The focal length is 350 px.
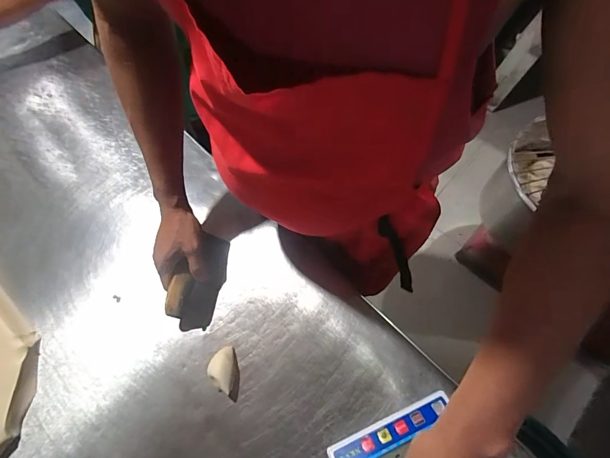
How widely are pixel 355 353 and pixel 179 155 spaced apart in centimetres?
40.0

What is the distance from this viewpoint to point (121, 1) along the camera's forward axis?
39.8 cm

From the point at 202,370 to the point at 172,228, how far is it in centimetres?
21.9

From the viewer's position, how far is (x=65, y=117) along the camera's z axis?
2.555ft

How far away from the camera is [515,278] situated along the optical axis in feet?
1.08

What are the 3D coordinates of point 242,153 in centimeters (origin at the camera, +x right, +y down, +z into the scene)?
(-6.8, -8.1, 37.9)

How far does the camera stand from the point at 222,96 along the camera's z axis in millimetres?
283

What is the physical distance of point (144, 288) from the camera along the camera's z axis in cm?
59.8

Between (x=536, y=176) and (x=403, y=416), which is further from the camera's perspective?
(x=536, y=176)

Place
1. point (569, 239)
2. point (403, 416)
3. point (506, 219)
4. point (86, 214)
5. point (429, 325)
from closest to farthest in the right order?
point (569, 239), point (403, 416), point (86, 214), point (506, 219), point (429, 325)

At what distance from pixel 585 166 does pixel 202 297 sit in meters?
0.51

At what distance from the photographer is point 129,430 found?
0.50 metres

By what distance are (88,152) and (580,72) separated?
803 millimetres

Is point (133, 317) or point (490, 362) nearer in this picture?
point (490, 362)

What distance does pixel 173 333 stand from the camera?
0.57 metres

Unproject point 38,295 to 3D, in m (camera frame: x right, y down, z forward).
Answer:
(-0.452, 0.113, 0.596)

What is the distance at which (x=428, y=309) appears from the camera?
1.39 metres

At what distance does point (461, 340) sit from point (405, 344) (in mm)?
887

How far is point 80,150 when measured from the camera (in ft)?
2.41

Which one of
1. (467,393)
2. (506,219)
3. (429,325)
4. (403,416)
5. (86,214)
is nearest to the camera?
(467,393)

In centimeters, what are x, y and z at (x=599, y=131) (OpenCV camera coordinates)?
(19.1, -6.3, 22.8)

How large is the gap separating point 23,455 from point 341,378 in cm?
46.3
